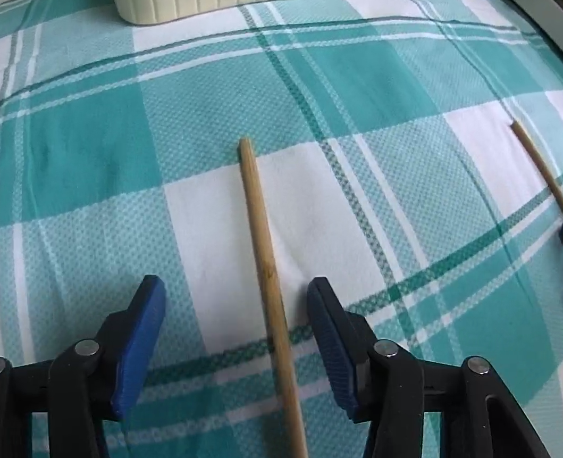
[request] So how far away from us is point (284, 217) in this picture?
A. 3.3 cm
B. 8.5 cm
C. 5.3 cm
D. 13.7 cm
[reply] D. 13.7 cm
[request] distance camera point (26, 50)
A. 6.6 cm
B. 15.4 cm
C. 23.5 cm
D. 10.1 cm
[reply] B. 15.4 cm
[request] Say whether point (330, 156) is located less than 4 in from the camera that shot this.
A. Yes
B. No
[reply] B. No
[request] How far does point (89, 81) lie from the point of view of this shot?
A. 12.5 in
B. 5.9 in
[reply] B. 5.9 in
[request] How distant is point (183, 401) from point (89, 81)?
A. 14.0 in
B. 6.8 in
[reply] B. 6.8 in
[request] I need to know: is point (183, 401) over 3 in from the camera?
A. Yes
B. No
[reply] A. Yes
